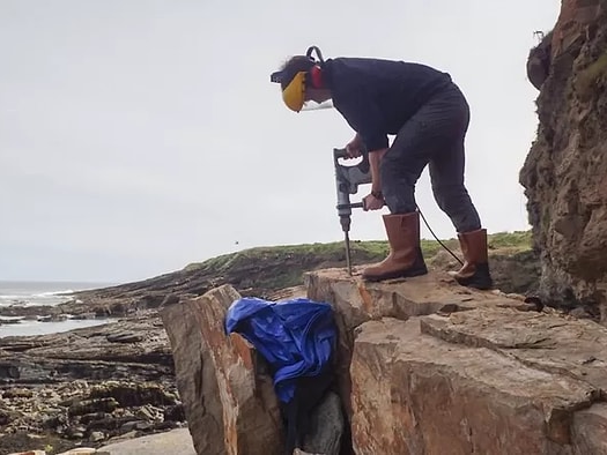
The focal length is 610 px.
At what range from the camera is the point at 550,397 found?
222 cm

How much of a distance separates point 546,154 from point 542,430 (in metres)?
10.6

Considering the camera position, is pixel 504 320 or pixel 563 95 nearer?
pixel 504 320

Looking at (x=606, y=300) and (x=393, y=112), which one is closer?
(x=393, y=112)

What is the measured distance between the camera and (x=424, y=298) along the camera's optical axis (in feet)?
14.0

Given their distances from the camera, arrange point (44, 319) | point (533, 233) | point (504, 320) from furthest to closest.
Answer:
point (44, 319), point (533, 233), point (504, 320)

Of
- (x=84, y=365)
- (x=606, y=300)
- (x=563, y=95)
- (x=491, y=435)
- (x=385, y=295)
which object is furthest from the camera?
(x=84, y=365)

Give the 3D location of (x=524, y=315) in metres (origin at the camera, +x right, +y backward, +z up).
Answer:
(1.25, -3.47, -0.50)

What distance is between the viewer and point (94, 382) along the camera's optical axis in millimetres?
15282

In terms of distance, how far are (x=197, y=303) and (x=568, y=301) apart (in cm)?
700

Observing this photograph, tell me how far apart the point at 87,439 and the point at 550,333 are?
855cm

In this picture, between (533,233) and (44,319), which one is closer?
(533,233)

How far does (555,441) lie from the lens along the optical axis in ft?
7.10

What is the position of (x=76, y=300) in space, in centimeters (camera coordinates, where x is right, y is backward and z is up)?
(-1941, -5274, -629)

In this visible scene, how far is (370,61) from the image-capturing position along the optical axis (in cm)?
497

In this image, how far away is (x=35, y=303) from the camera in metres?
54.6

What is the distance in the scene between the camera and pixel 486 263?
5.06m

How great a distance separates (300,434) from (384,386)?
3.70ft

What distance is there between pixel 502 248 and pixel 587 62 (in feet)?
39.1

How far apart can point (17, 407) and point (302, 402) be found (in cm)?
1025

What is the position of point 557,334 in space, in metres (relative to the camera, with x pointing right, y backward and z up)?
(1.24, -2.98, -0.52)

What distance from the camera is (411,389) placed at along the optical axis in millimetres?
3032

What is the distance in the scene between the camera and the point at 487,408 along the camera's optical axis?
245cm
